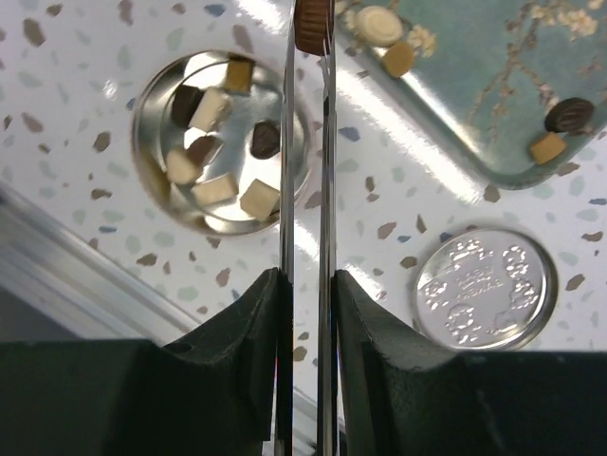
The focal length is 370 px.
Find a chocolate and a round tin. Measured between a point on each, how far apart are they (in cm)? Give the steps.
Chocolate: pixel (570, 116), depth ≈ 30.1 cm
Round tin: pixel (486, 290), depth ≈ 36.2 cm
Difference across the image ≈ 15.6 cm
Depth difference = 36.2 - 30.1 = 6.1 cm
Total distance = √(difference across the image² + depth difference²) = √(15.6² + 6.1²) = 16.8 cm
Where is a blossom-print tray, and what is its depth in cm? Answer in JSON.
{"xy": [496, 62], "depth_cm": 30.3}
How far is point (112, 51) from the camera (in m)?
0.31
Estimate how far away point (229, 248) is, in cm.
35.3
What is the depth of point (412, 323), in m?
0.37
